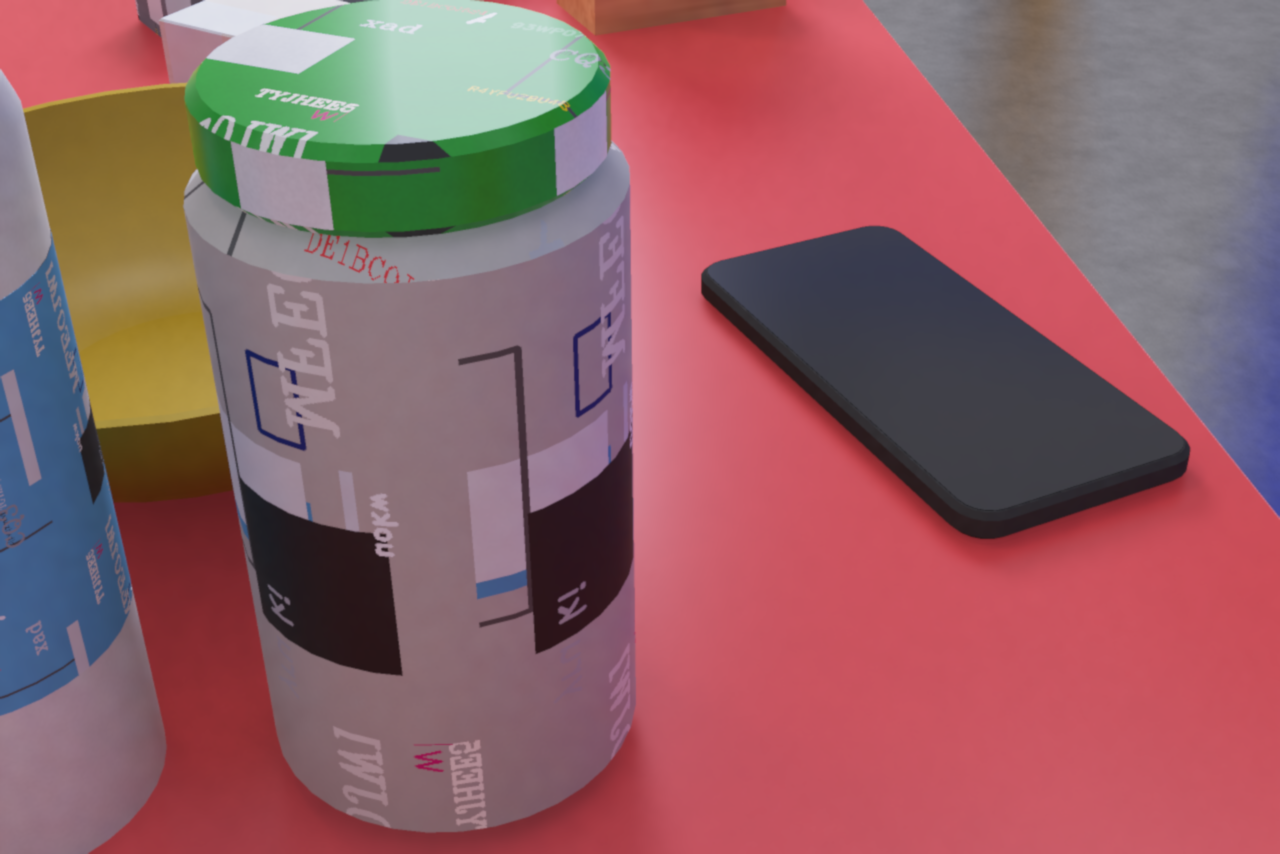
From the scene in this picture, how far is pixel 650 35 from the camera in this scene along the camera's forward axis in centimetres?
68.1

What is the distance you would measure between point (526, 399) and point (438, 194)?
0.126 feet

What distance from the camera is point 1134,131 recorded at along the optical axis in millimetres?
2649

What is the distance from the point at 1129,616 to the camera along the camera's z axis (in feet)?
1.200

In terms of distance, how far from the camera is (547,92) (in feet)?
0.823

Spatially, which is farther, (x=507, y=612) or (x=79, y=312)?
(x=79, y=312)

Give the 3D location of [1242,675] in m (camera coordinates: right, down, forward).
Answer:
(0.129, 0.053, 0.349)

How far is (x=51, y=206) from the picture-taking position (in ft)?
1.584

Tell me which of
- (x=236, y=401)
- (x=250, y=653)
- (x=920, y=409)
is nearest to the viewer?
(x=236, y=401)

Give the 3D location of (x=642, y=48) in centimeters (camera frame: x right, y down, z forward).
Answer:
(0.1, -15.5, 66.8)

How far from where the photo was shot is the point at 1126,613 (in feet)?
1.203

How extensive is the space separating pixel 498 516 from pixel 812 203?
0.301m

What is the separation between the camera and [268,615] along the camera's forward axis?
29.6cm

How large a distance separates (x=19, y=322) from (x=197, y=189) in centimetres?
3.5

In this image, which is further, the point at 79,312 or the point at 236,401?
the point at 79,312

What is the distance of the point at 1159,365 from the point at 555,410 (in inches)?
74.55

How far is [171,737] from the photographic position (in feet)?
1.102

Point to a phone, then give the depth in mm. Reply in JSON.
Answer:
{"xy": [944, 381], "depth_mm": 434}
